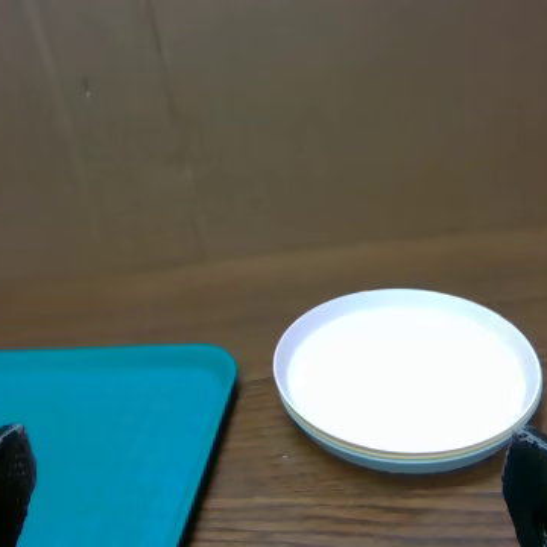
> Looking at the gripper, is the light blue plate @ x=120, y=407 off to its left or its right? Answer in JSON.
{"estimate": "left"}
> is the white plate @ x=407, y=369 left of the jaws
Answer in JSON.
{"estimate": false}
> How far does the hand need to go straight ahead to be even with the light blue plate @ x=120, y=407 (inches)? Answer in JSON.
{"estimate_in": 9.8}
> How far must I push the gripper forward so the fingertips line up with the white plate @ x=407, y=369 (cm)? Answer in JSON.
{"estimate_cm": 24.4}
